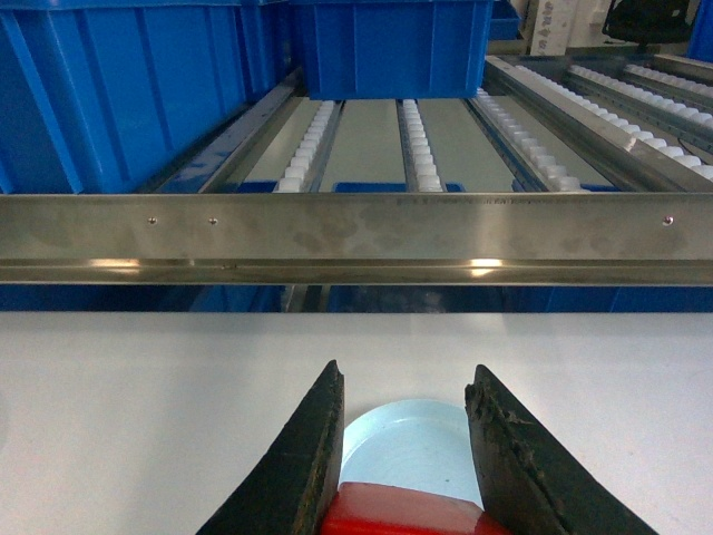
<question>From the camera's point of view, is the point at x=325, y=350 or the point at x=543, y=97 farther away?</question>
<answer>the point at x=543, y=97</answer>
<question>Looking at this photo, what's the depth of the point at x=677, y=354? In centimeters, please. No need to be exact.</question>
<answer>47cm</answer>
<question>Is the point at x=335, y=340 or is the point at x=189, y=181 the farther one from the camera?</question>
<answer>the point at x=335, y=340</answer>
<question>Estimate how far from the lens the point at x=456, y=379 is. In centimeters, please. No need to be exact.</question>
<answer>45cm</answer>
